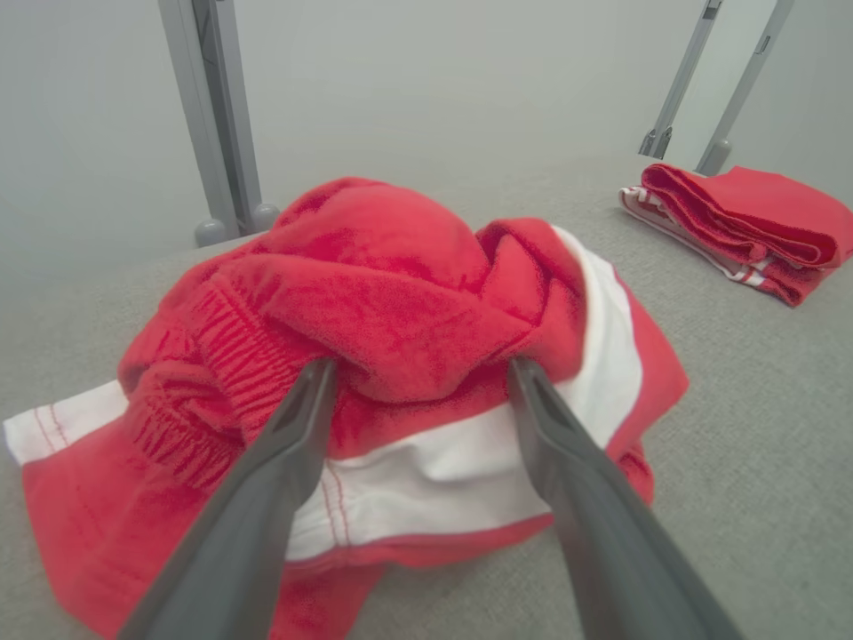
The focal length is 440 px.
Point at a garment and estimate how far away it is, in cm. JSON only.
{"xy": [371, 287], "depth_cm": 9.9}
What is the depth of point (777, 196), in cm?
33.2
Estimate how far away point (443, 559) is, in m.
0.106
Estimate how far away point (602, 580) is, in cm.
5.8
